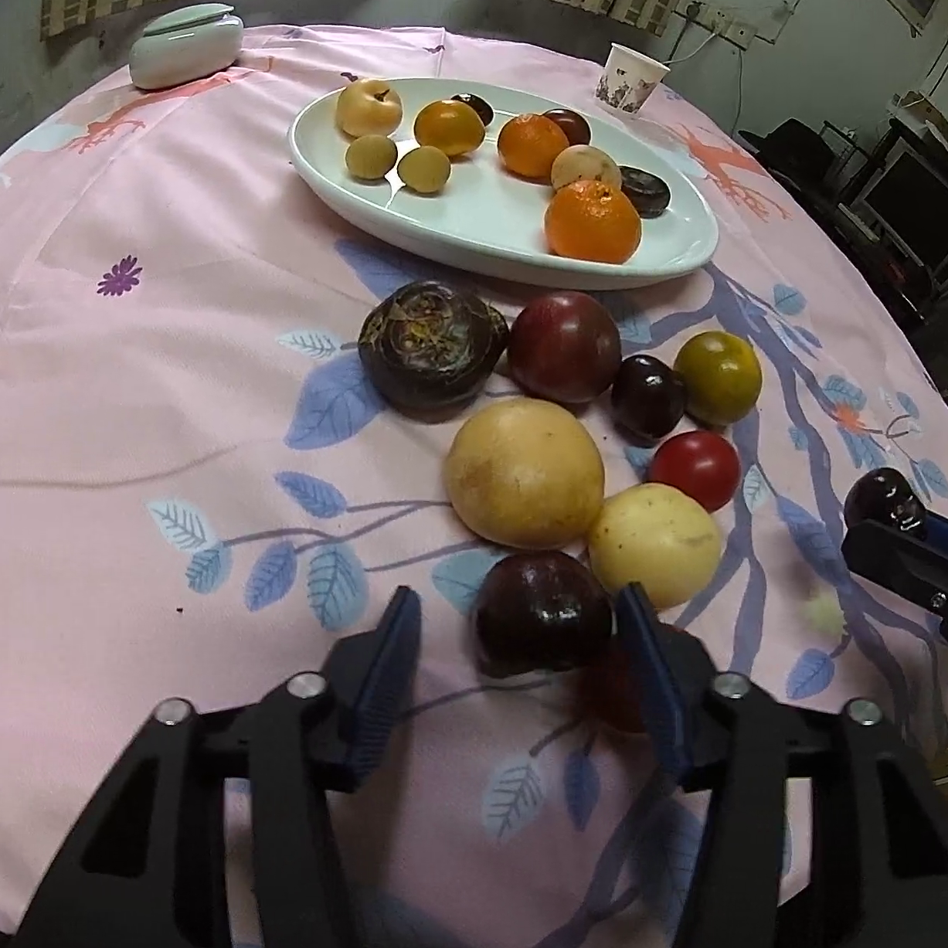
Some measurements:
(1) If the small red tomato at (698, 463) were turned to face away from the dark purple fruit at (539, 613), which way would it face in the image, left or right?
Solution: Right
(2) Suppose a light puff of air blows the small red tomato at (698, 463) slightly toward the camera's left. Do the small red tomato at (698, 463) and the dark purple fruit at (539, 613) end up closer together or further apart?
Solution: Closer together
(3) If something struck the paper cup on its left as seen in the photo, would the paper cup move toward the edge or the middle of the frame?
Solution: The edge
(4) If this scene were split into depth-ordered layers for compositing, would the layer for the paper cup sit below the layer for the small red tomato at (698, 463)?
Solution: Yes
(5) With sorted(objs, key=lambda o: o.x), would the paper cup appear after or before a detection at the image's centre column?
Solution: After
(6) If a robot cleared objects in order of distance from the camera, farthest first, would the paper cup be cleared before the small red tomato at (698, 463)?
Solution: Yes
